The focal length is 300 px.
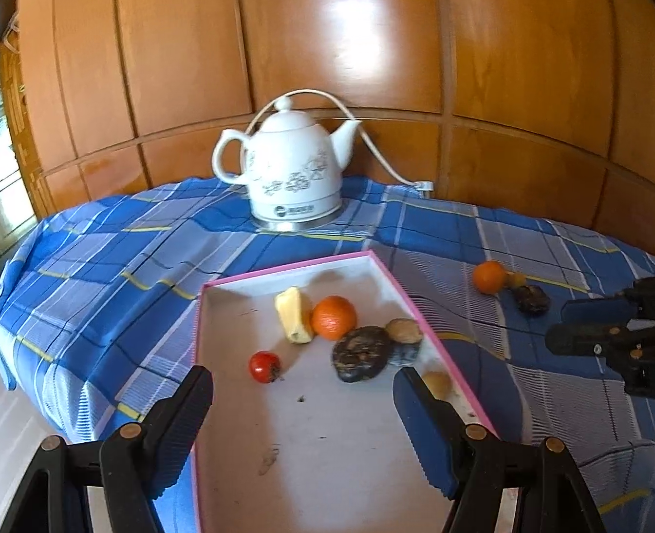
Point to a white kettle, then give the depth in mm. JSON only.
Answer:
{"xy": [290, 174], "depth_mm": 402}

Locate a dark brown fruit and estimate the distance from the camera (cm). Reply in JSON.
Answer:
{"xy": [362, 353], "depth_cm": 21.4}

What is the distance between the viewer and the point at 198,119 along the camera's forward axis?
0.60 m

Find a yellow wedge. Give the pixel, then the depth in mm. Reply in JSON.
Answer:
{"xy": [290, 315], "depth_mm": 251}

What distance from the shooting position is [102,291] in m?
0.35

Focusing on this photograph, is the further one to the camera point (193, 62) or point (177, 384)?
point (193, 62)

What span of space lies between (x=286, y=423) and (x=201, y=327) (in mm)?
119

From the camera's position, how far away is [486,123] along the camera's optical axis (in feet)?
1.51

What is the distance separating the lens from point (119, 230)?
20.43 inches

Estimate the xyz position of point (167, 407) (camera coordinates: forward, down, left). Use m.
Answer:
(0.075, 0.043, 0.049)

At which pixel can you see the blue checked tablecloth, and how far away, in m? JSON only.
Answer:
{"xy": [110, 291], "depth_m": 0.317}

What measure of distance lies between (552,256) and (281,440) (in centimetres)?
46.4

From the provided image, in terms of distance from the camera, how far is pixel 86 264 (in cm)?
42.4

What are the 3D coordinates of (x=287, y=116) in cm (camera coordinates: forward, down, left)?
(40.1, -22.2, 5.5)

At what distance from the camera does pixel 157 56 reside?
0.51 m

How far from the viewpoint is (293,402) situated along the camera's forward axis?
0.693ft

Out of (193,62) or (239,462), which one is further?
(193,62)

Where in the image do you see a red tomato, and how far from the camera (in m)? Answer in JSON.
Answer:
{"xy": [264, 366], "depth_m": 0.215}

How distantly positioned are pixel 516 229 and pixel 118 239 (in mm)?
743

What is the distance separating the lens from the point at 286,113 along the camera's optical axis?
1.325ft

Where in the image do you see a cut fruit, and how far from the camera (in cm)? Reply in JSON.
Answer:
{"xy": [404, 335], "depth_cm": 23.1}

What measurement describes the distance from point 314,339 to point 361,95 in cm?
46.0

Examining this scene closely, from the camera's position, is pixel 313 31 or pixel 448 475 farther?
pixel 313 31
